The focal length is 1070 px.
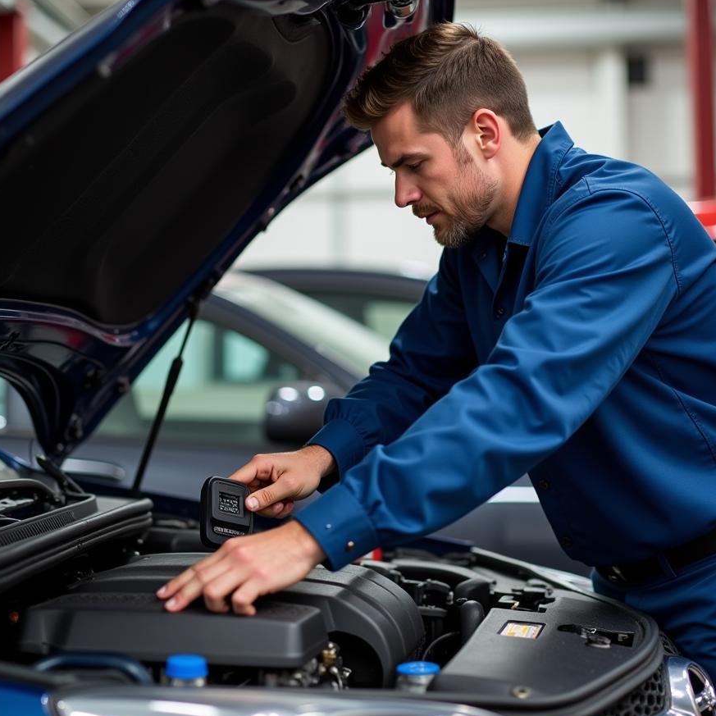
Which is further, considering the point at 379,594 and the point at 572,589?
the point at 572,589

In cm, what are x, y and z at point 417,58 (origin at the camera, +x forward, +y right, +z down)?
(184, 10, -51)

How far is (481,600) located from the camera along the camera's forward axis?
195 centimetres

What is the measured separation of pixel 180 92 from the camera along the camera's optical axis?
1.81 m

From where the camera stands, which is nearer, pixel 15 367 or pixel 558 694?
pixel 558 694

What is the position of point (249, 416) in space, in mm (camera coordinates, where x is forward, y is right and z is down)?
(3831, -386, 208)

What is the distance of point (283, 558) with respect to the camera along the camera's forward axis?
143 centimetres

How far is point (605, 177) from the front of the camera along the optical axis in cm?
173

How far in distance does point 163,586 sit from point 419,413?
74 centimetres

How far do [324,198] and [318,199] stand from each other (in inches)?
3.4

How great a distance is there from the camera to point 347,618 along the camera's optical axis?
1.57 metres

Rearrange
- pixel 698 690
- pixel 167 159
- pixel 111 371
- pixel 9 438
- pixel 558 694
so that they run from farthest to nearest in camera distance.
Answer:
pixel 9 438, pixel 111 371, pixel 167 159, pixel 698 690, pixel 558 694

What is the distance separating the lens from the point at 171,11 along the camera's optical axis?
1321 mm

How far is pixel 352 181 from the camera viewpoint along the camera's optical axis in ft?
45.2

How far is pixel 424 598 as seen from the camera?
194 centimetres

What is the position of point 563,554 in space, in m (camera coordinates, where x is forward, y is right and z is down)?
(2.78, 0.53, 0.51)

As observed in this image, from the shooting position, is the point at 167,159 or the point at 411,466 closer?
the point at 411,466

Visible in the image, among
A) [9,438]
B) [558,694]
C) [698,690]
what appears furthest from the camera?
[9,438]

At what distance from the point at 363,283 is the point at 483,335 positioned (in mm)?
2392

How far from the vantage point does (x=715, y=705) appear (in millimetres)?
1593

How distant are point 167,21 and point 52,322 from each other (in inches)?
37.9

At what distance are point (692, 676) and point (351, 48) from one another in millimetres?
1251

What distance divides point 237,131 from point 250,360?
1.86 meters
